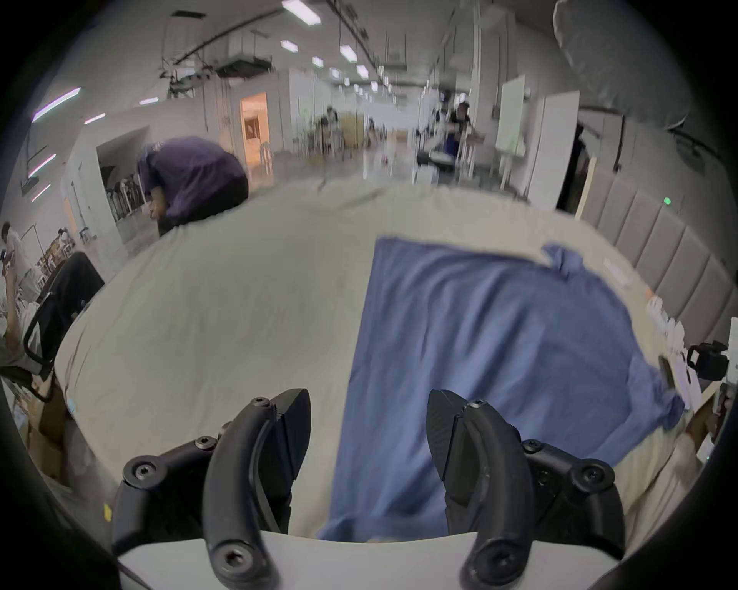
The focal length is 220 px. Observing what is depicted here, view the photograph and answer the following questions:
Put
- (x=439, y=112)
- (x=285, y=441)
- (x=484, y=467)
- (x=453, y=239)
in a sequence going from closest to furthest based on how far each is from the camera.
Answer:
(x=484, y=467) < (x=285, y=441) < (x=453, y=239) < (x=439, y=112)

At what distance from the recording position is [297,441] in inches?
3.42

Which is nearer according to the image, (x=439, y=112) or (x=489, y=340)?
(x=489, y=340)

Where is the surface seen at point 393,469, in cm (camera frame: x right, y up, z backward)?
(2.2, -15.7, -15.7)

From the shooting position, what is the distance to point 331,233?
477 millimetres

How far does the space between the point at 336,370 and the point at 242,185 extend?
0.887 meters

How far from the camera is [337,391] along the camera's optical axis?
0.216m

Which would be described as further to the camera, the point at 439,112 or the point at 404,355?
the point at 439,112

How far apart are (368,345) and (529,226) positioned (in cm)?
71.9

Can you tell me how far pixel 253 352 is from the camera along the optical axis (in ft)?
0.805

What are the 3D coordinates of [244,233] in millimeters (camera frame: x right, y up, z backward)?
(-328, 165, -503)

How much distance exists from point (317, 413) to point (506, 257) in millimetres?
457

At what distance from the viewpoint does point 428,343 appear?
10.37 inches

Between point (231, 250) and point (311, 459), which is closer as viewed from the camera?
point (311, 459)

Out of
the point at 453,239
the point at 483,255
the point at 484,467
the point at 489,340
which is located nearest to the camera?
the point at 484,467

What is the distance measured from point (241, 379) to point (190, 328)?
14.6 cm

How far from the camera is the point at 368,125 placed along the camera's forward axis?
194.53 inches

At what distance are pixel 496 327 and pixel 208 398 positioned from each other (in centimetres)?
38.8

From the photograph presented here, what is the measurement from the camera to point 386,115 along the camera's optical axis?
4.720 m

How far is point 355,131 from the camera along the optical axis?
5.055m

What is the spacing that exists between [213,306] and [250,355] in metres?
0.135

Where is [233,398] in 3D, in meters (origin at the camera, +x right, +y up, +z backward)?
(-0.152, -0.114, -0.197)

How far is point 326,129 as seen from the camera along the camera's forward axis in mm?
4592
